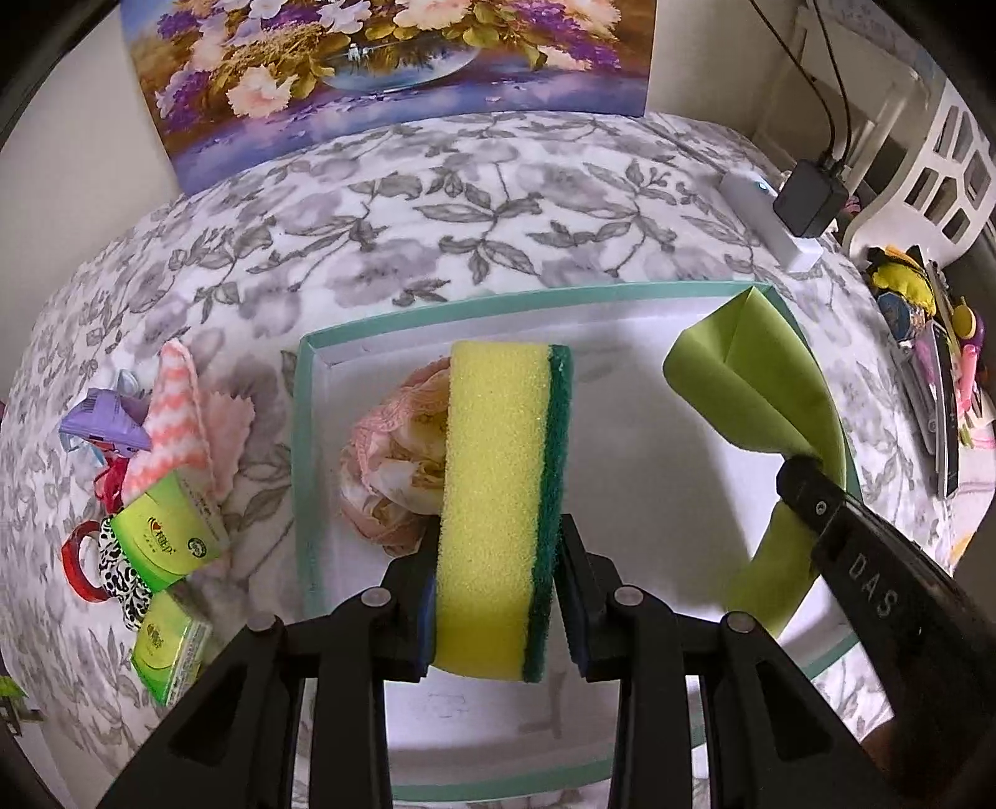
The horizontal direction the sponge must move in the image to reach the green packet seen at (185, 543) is left.
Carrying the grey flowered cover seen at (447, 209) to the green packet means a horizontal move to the left in the frame.
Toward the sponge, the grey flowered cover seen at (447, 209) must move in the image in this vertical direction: down.
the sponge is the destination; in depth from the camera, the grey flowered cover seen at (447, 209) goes closer
